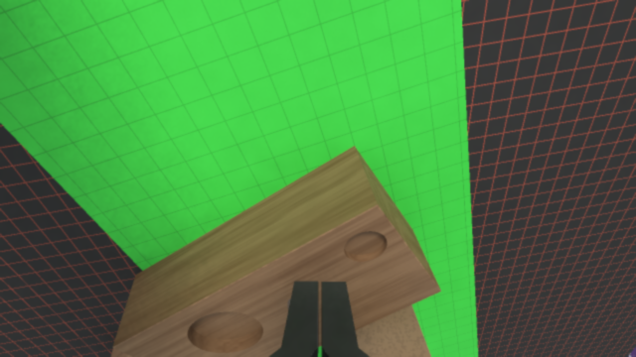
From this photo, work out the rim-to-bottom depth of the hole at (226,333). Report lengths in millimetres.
About 9 mm
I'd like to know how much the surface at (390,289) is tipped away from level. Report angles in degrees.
About 0 degrees
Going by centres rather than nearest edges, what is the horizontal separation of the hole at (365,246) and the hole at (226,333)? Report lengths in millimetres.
About 97 mm
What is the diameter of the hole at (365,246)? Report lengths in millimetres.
About 21 mm
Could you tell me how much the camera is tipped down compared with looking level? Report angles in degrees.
About 52 degrees
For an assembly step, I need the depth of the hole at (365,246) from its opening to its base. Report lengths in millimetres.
About 4 mm
